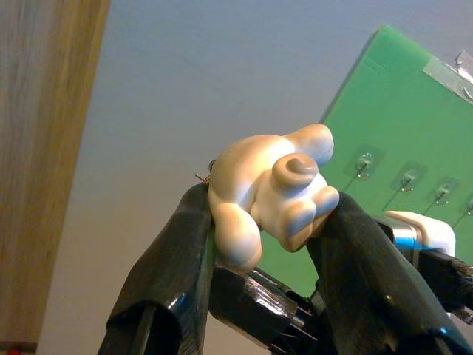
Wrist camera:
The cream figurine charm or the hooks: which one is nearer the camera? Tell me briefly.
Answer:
The nearer one is the cream figurine charm.
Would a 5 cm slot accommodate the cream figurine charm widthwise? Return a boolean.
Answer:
True
